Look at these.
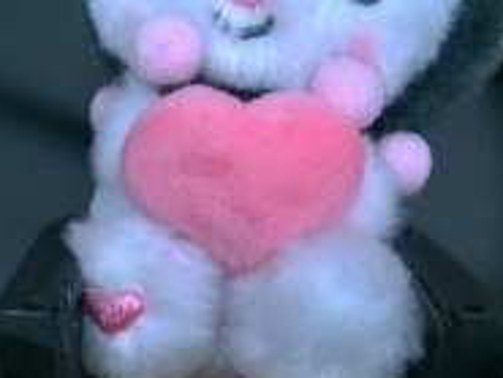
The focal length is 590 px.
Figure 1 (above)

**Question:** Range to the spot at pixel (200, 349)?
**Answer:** Around 7.1 centimeters.

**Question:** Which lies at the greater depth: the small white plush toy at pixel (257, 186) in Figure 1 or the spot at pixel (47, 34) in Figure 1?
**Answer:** the spot at pixel (47, 34) in Figure 1

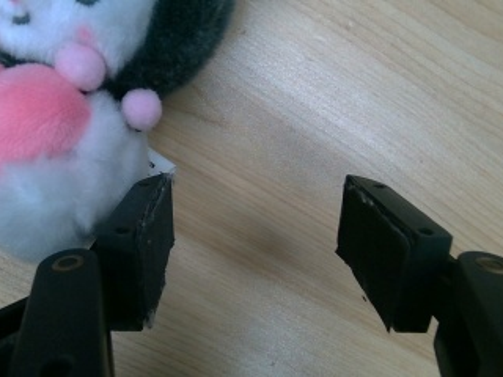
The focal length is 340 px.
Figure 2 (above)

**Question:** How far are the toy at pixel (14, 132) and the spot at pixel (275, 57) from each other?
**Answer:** About 9.2 centimeters.

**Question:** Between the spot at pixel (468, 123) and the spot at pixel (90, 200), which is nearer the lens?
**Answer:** Closer: the spot at pixel (90, 200)

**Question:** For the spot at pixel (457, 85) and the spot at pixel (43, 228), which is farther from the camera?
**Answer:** It would be the spot at pixel (457, 85).

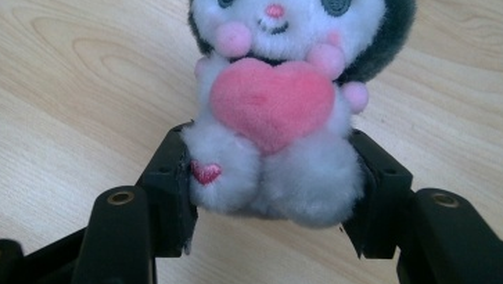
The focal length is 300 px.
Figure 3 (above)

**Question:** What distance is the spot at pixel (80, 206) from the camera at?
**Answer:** Around 17.1 centimeters.

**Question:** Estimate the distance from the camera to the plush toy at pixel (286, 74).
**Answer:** About 6.7 centimeters from the camera.

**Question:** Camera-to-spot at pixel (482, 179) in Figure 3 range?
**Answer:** Maybe 20.0 centimeters.

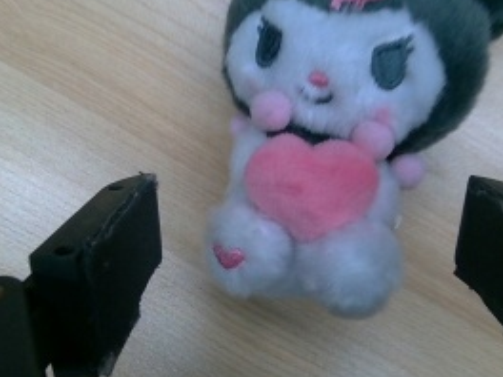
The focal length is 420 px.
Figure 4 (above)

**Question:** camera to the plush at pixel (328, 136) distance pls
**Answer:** Roughly 10.3 centimeters.

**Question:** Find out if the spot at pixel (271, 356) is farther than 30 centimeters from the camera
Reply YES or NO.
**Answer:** NO.

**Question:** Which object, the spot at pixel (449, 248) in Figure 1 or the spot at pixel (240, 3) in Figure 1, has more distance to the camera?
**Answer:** That would be the spot at pixel (449, 248) in Figure 1.

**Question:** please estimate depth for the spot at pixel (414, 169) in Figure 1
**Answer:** Maybe 8.4 centimeters.

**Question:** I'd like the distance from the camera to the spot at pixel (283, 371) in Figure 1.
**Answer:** Around 6.8 centimeters.

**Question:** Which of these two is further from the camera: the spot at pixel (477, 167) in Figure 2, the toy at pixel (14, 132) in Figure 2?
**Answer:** the spot at pixel (477, 167) in Figure 2

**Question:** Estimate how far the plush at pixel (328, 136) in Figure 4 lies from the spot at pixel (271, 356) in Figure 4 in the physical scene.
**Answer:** About 8.4 centimeters apart.

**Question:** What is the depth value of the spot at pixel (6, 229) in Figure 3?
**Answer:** The camera is 16.5 centimeters from the spot at pixel (6, 229) in Figure 3.

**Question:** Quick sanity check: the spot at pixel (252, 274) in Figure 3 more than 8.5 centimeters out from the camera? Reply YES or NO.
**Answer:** YES.

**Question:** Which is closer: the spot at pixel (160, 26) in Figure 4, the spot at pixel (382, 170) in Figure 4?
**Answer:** the spot at pixel (382, 170) in Figure 4

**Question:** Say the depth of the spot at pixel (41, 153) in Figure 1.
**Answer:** It's 16.3 centimeters away.

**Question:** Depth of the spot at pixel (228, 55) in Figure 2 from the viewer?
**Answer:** Looks like 12.3 centimeters.

